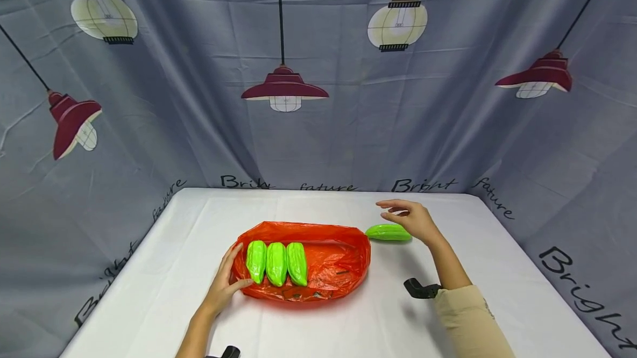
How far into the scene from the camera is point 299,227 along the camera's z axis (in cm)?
60.8

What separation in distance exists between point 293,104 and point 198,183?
44.9 centimetres

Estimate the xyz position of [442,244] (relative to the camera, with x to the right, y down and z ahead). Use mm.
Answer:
(221, 130, 461)

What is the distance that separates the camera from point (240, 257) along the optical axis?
0.545m

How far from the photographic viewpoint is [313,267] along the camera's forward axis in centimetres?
60.5

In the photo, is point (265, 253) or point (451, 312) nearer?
point (451, 312)

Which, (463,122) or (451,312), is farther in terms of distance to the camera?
(463,122)

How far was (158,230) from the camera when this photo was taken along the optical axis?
675 mm

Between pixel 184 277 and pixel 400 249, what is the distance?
0.532m

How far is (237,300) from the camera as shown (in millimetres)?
530

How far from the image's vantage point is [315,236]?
24.91 inches

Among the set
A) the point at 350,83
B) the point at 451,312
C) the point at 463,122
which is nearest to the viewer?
the point at 451,312

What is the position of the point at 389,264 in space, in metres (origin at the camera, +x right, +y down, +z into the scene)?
(0.172, 0.233, 0.627)

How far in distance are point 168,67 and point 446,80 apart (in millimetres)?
634

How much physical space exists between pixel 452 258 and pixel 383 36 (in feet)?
1.642

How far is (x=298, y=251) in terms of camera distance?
592mm

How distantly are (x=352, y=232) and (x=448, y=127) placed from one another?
41.4cm

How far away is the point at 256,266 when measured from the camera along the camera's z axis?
21.72 inches

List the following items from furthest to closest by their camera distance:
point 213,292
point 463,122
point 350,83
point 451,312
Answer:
point 463,122 > point 350,83 > point 213,292 > point 451,312

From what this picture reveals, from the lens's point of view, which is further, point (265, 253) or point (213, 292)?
point (265, 253)

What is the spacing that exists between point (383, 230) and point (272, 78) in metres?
0.492

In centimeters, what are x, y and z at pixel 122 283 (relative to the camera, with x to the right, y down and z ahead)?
(-44.5, 26.3, 54.7)

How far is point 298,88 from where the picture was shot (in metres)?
0.591
